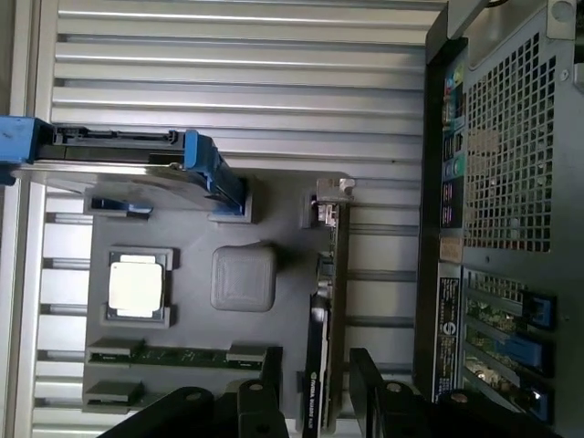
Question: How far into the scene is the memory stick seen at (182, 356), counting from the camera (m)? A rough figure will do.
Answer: It's about 0.28 m away.

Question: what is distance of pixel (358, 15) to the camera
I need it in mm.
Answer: Depth: 314 mm.

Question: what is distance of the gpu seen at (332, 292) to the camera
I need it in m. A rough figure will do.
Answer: Looks like 0.22 m.

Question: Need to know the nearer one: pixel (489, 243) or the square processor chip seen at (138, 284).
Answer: pixel (489, 243)

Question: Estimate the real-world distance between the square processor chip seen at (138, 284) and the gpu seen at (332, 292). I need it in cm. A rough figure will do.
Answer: roughly 16 cm

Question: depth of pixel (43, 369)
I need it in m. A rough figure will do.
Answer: It's 0.31 m away.

